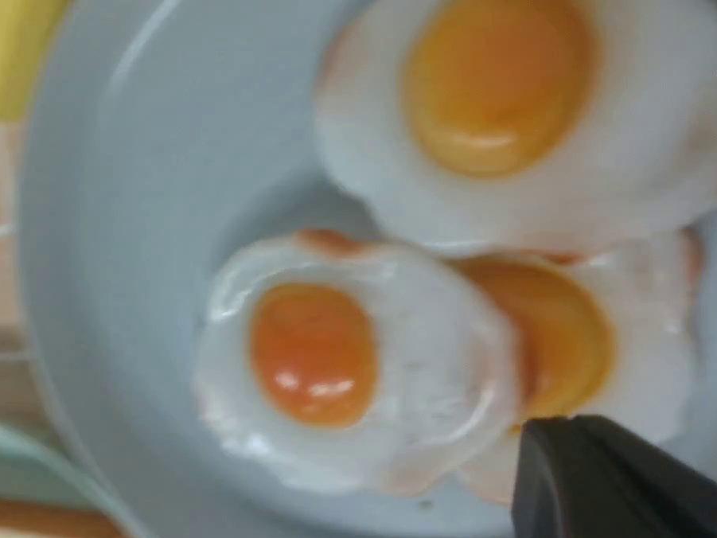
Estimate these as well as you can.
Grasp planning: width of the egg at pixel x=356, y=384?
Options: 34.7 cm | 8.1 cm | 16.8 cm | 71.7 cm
8.1 cm
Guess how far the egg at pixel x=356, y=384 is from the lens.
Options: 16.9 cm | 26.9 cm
16.9 cm
